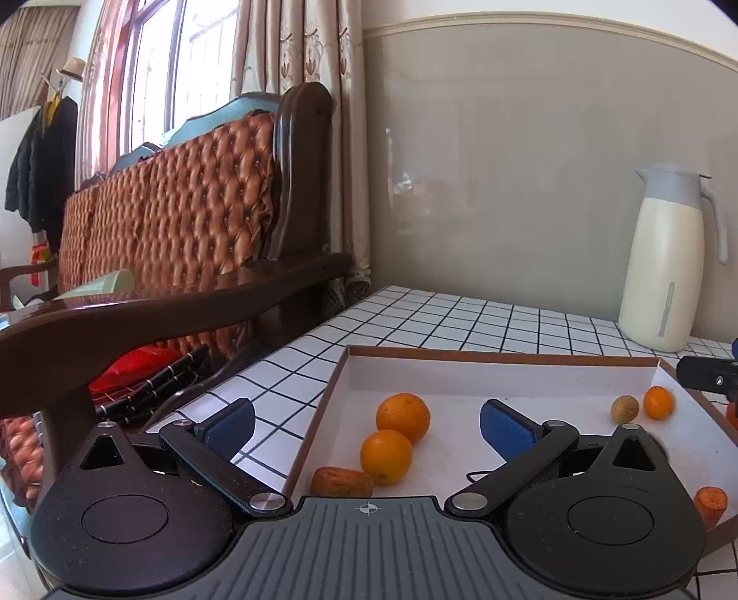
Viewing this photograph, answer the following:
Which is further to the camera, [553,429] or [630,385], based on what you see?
[630,385]

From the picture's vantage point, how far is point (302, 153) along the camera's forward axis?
0.546m

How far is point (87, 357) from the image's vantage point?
23.3 centimetres

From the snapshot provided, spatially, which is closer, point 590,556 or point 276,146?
point 590,556

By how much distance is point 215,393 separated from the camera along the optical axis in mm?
306

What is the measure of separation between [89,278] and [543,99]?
139.2 cm

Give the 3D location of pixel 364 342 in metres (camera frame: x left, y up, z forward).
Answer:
(0.005, -0.028, 0.426)

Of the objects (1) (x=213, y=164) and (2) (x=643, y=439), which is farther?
(1) (x=213, y=164)

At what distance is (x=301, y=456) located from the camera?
0.599 ft

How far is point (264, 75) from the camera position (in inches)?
23.53

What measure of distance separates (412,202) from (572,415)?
0.497 meters

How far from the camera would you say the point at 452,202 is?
0.602m

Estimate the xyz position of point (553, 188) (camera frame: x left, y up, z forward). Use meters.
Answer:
(-0.319, 0.226, 0.507)

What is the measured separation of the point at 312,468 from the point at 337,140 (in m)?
0.598

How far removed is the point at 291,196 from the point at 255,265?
134 millimetres

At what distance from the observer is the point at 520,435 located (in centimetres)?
10.2

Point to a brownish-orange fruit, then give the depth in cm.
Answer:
(342, 481), 17.3 cm

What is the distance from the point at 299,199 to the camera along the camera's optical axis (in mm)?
565
